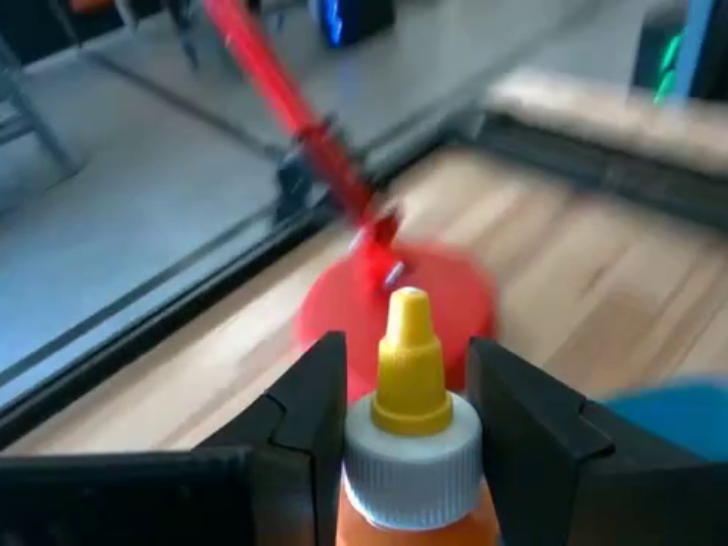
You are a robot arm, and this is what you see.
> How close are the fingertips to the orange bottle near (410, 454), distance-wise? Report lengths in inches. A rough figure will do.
Roughly 1 inch
